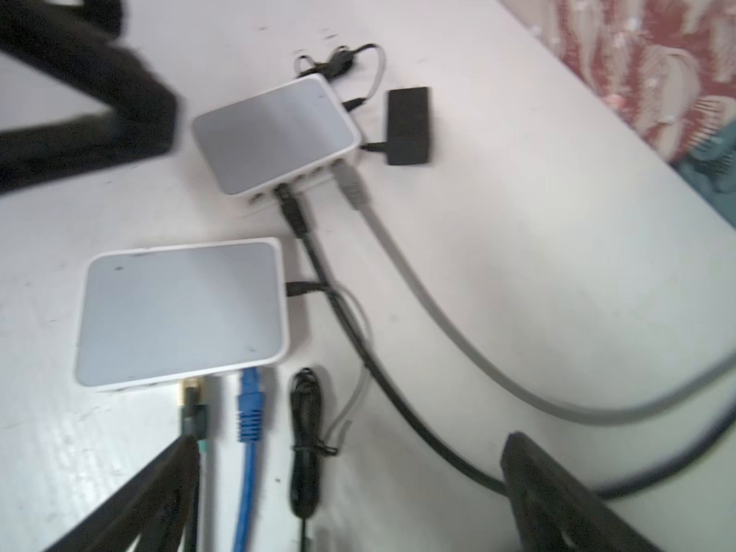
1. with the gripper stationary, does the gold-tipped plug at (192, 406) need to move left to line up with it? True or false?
False
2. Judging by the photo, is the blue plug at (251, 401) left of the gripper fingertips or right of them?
left
